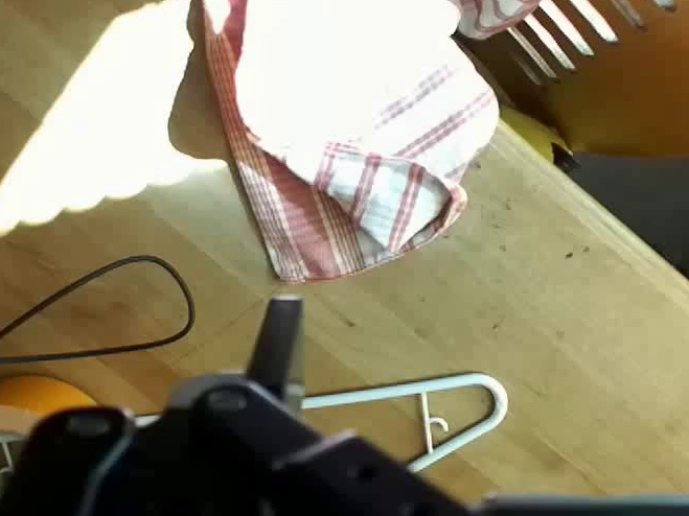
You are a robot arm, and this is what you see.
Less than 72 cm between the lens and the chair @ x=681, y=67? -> Yes.
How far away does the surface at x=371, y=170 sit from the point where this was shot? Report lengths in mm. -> 476 mm.
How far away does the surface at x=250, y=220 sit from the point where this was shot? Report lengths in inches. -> 20.6 in.
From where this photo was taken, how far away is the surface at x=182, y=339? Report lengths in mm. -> 547 mm.
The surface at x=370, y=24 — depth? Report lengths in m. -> 0.473 m.
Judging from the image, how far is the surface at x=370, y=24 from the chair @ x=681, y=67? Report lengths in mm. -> 201 mm.
